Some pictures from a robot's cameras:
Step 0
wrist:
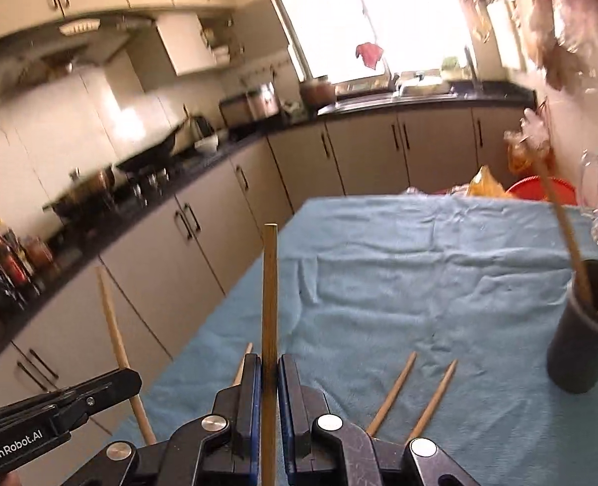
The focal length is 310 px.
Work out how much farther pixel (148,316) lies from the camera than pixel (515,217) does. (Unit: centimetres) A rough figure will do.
53
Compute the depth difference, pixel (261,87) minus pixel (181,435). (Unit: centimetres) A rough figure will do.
150
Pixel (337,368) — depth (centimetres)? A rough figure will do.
29
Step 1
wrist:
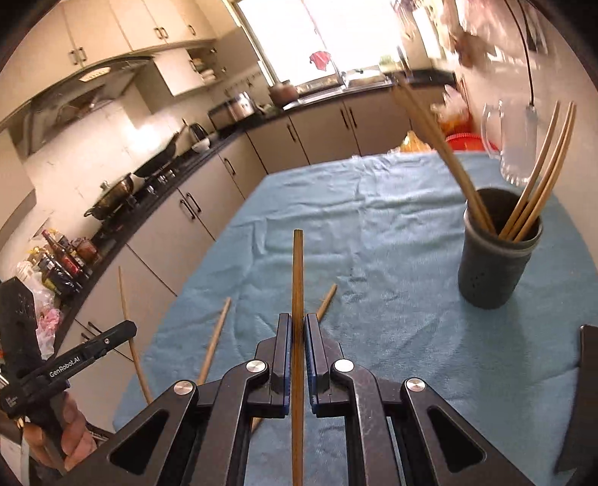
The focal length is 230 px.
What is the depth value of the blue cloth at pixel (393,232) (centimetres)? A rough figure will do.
31
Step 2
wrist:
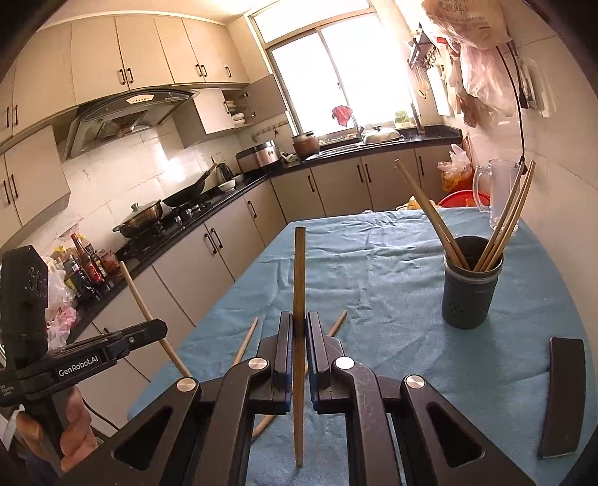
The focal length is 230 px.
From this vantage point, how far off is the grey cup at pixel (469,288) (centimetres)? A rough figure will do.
20
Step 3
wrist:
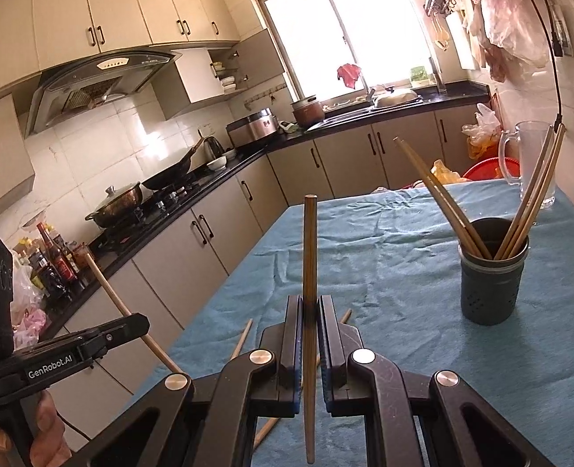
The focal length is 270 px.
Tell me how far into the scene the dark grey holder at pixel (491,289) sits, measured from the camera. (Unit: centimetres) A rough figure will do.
21
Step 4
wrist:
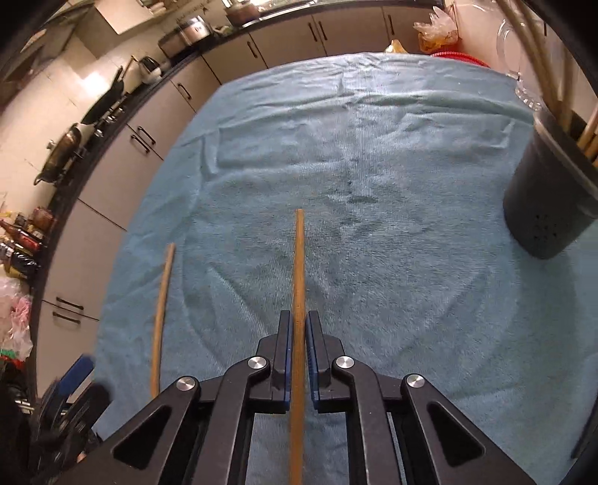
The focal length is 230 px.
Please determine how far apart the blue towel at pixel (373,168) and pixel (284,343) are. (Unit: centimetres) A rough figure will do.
16
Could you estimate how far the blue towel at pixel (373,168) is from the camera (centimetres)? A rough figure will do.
17
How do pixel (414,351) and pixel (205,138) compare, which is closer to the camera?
pixel (414,351)
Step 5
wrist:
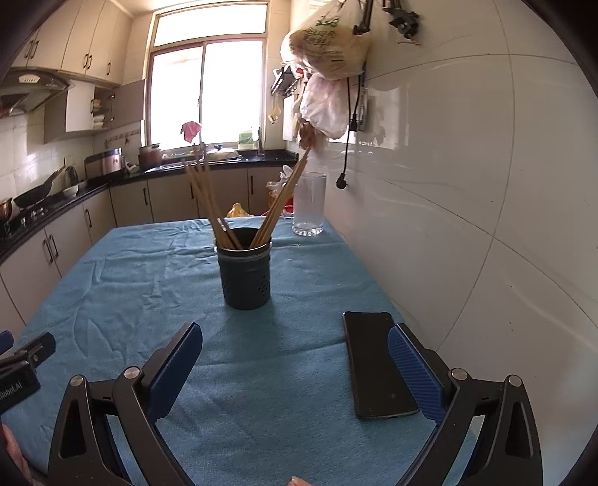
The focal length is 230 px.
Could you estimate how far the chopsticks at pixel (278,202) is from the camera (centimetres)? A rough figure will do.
30
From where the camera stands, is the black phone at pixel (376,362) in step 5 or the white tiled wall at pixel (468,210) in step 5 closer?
black phone
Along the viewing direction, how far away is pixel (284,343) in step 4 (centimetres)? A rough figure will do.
9
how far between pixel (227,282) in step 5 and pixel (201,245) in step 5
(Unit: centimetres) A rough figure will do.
23
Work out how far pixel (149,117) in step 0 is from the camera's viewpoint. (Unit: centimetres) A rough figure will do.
154
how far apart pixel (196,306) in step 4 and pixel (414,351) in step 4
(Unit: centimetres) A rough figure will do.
17
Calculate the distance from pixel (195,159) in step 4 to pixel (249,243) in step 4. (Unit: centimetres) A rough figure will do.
18
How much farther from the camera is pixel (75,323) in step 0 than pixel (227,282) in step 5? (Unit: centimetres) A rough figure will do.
39
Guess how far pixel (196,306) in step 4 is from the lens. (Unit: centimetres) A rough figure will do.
18
